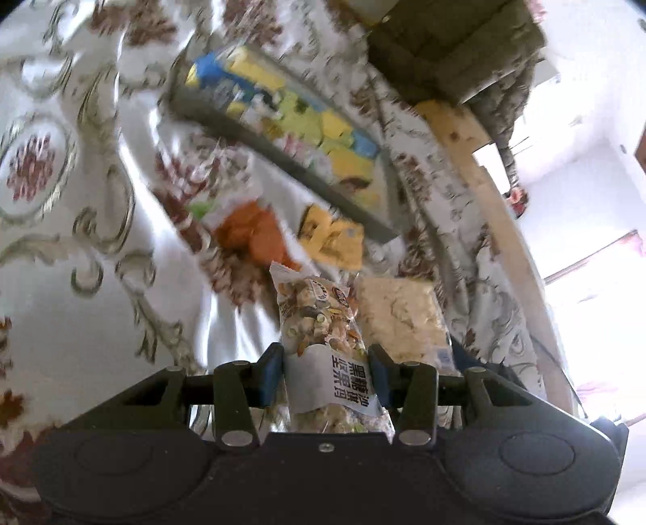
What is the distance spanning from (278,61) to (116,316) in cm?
48.8

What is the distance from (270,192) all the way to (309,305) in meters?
0.191

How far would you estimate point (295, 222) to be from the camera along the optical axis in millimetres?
326

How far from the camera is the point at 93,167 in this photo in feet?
0.480

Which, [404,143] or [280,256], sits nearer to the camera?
[280,256]

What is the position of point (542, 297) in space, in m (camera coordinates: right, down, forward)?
(0.479, 0.041, 0.546)

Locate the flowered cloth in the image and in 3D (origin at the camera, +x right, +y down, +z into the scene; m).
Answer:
(81, 283), at (-0.127, 0.002, 0.118)

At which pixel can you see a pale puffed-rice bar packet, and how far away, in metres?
(400,319), 0.227 metres

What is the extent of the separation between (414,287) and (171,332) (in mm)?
193

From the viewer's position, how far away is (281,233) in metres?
0.259

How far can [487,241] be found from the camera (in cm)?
54.5

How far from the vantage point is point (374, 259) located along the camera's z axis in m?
0.402

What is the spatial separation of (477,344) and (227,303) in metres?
0.452

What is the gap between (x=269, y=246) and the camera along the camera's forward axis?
0.821 ft

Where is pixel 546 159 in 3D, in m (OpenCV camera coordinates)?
(1.995, -1.084, 2.042)

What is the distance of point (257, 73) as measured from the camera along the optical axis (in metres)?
0.404

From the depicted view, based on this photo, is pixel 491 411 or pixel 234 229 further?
pixel 234 229

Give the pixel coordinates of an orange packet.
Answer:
(250, 234)

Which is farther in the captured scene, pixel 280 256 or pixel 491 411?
pixel 280 256

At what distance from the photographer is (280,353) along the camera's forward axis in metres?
0.135

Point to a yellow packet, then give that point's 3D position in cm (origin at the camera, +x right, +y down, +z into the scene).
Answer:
(335, 238), at (1.1, -4.8, 35.9)

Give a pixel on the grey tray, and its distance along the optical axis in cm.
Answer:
[299, 170], 32.6 cm
